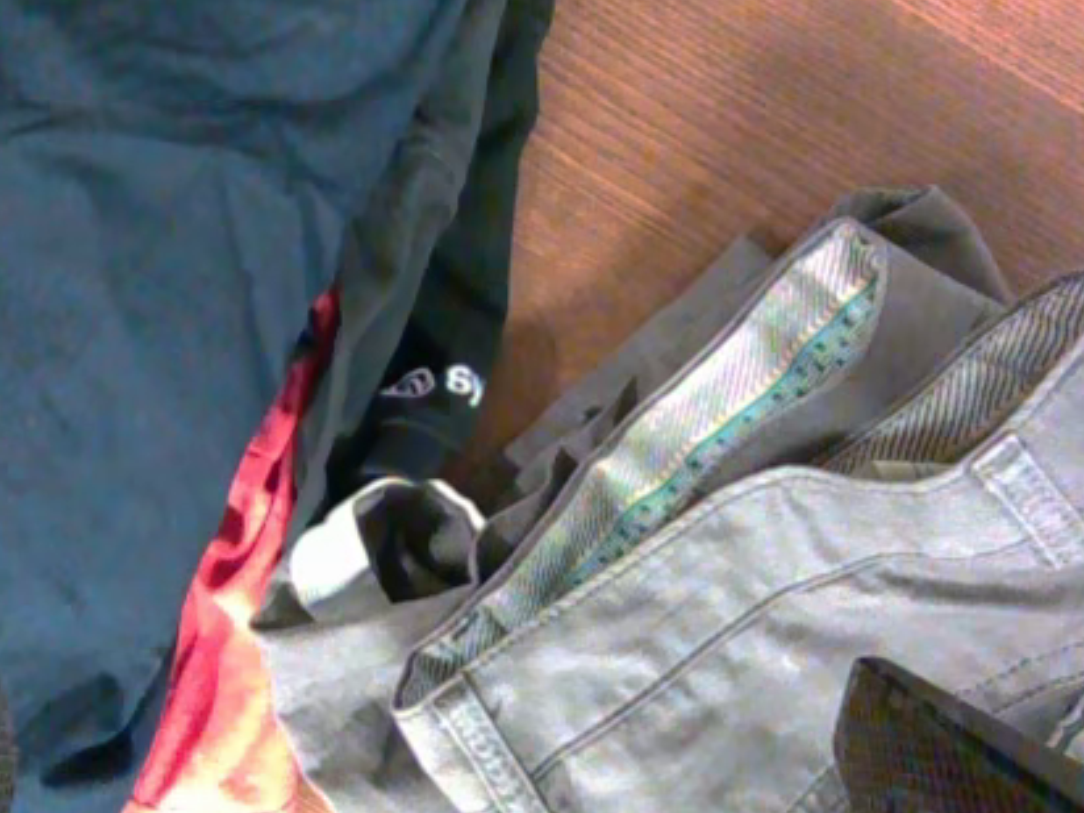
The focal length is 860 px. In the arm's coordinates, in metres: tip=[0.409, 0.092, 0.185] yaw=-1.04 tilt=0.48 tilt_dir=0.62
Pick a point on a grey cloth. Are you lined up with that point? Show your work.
Grey cloth: at (706, 782)
Spot straight below the gripper: (453, 528)
Gap right in the picture ≈ 0.080 m
Gap up in the picture ≈ -0.079 m
Picture right, in the arm's axes = (cos(yaw), sin(yaw)) = (cos(-1.04), sin(-1.04)) = (0.506, -0.862)
Picture up, in the arm's axes = (-sin(yaw), cos(yaw)) = (0.862, 0.506)
Move = gap right × picture right + gap up × picture up = 0.080 × (0.506, -0.862) + (-0.079) × (0.862, 0.506) = (-0.028, -0.109) m
New position = tip + move = (0.409, 0.092) + (-0.028, -0.109) = (0.381, -0.017) m
Length of the move = √((-0.028)² + (-0.109)²) = 0.113 m
Lined up (within 0.02 m)? 0.113 ≥ 0.02, so no
